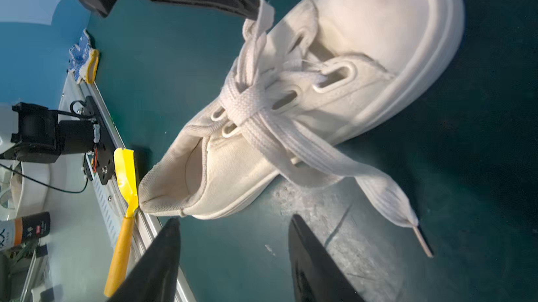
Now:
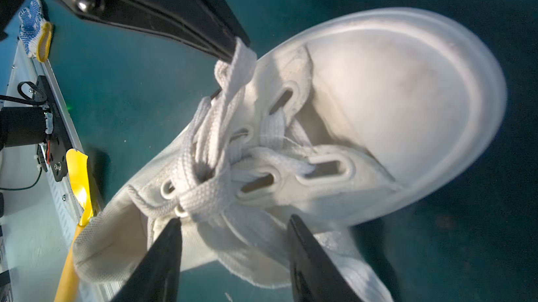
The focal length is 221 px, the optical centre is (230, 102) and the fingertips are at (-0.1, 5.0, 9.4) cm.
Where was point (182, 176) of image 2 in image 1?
[229, 94]
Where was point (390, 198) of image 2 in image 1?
[387, 88]
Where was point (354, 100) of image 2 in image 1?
[349, 22]
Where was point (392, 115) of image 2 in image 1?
[376, 23]
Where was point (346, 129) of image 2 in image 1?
[346, 45]
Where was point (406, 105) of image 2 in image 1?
[385, 13]
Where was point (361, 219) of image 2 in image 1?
[370, 115]
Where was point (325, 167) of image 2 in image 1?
[334, 77]
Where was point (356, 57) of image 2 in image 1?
out of view
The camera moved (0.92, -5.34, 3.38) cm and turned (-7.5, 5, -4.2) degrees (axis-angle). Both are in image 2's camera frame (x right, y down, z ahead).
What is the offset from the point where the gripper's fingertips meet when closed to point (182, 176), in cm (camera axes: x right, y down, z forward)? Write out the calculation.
Same point in image 1: (229, 94)
Lens distortion: small
With the camera's turn undone = (229, 94) rotated by (7.5, -5, 4.2) degrees = (211, 64)
Parallax in y = 64 - 176 = -112 px
Pixels from centre = 64 - 102 = -38 px
Depth = (focal length · move down - pixels from centre · move ahead) / parallax = (221 · (-5.34) - (-38) · 3.38) / (-112) = (-1180.14 - (-128.44)) / (-112) = -1051.7 / (-112) = 9.4 cm
Right of the camera = (x - centre x) · depth / focal length = (182 - 230) · 9.4 / 221 = -2.0 cm
Down from the camera = (y - centre y) · depth / focal length = (176 - 102) · 9.4 / 221 = 3.1 cm
From the fingertips = (right, down, depth) - fingertips = (-2.0, 3.1, 9.4) - (-0.1, 5.0, 9.4) = (-1.9, -1.9, 0.0) cm
Would closing now pinch that exact spot? no
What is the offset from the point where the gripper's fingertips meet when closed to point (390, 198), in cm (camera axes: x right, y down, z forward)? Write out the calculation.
Same point in image 1: (387, 88)
Lens distortion: small
With the camera's turn undone = (387, 88) rotated by (7.5, -5, 4.2) degrees = (363, 71)
Parallax in y = 71 - 198 = -127 px
Pixels from centre = 71 - 102 = -31 px
Depth = (focal length · move down - pixels from centre · move ahead) / parallax = (221 · (-5.34) - (-31) · 3.38) / (-127) = (-1180.14 - (-104.78)) / (-127) = -1075.36 / (-127) = 8.5 cm
Right of the camera ≈ 6.2 cm
Down from the camera ≈ 3.5 cm
From the fingertips = (right, down, depth) - fingertips = (6.2, 3.5, 8.5) - (-0.1, 5.0, 9.4) = (6.3, -1.5, -0.9) cm
Would closing now pinch that exact spot? no
